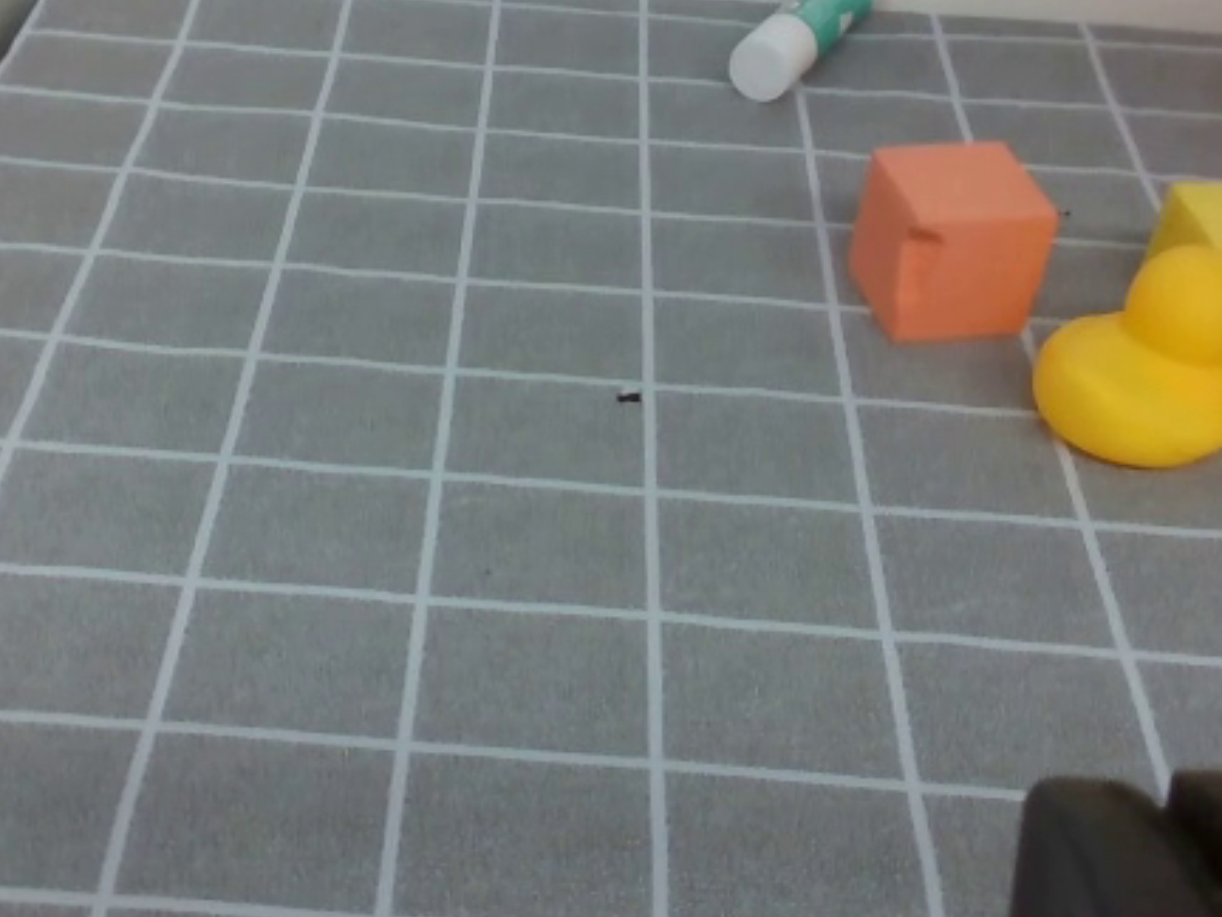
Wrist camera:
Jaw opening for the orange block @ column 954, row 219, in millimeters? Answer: 52
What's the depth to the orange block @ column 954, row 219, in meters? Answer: 0.421
